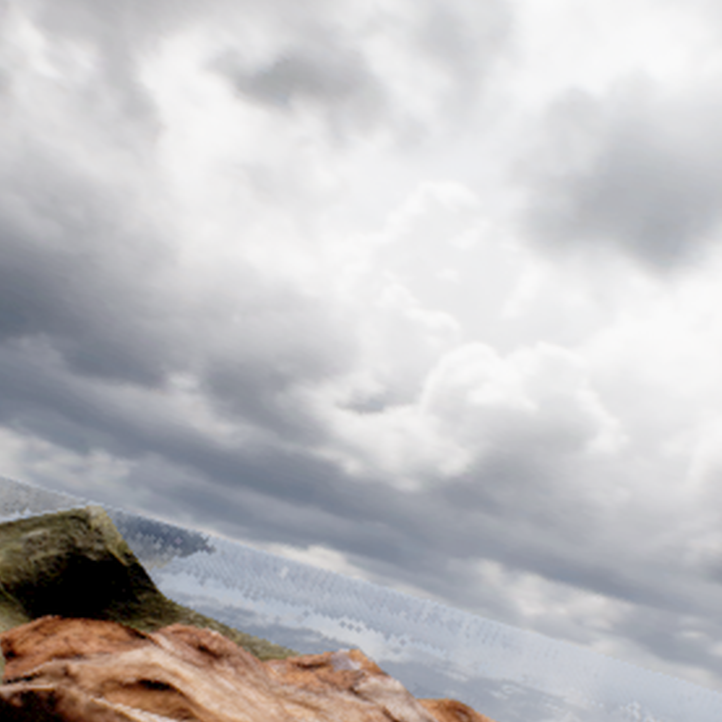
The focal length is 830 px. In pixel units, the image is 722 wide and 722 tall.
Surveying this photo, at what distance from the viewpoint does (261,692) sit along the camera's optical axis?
20516mm

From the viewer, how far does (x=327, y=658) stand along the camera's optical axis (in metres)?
27.7

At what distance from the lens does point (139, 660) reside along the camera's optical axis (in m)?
17.1

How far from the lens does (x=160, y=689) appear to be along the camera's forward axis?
614 inches

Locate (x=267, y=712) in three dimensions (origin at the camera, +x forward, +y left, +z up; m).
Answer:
(18.98, 2.30, -8.65)

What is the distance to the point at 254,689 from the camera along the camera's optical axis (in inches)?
805

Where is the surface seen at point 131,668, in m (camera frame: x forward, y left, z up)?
(16.47, 4.88, -6.61)

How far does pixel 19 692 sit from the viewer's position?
536 inches

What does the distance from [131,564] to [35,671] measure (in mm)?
19697

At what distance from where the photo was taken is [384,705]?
23.3 m

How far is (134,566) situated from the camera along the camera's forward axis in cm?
3473

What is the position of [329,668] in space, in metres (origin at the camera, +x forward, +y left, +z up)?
(26.23, 1.08, -10.33)

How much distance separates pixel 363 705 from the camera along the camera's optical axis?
22804mm
